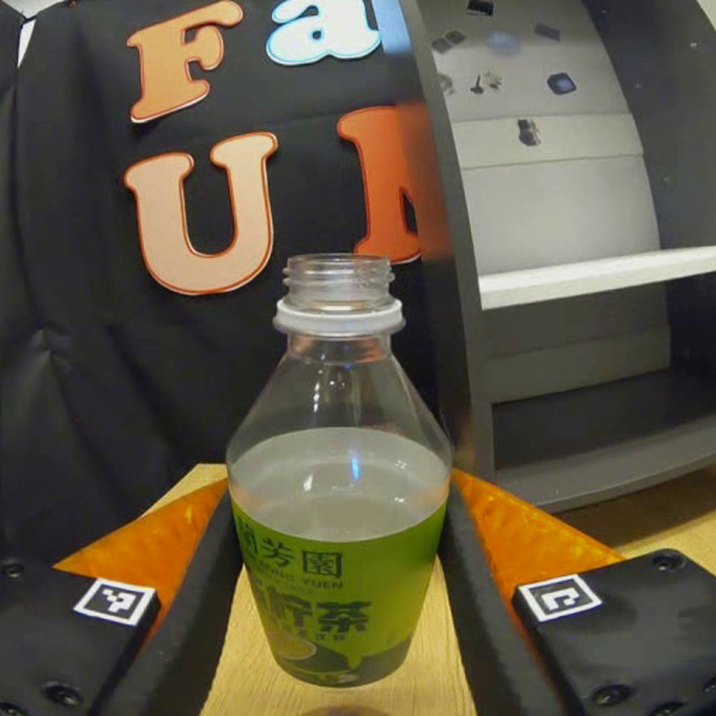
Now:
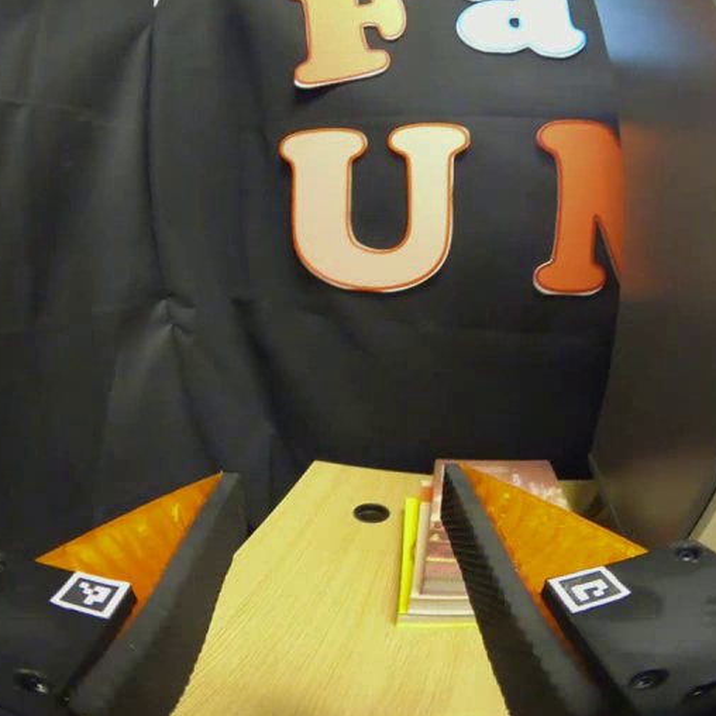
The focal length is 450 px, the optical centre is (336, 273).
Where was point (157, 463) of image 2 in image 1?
[57, 482]
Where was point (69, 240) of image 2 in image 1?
out of view
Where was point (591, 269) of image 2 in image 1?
[407, 238]
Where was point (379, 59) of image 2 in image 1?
[200, 88]
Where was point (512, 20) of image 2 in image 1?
[315, 33]
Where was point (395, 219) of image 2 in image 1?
[224, 225]
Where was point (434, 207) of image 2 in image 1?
[255, 208]
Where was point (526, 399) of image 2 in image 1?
hidden
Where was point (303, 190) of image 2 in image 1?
[146, 213]
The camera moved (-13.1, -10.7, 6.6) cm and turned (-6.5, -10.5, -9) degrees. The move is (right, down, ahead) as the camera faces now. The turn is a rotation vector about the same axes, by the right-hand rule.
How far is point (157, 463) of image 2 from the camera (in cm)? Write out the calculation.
In image 1: (57, 482)
Lens distortion: too large to triangulate
Depth ≈ 73.6 cm
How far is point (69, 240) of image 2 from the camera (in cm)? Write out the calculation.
In image 1: out of view, so can't triangulate
Depth ≈ 63.9 cm
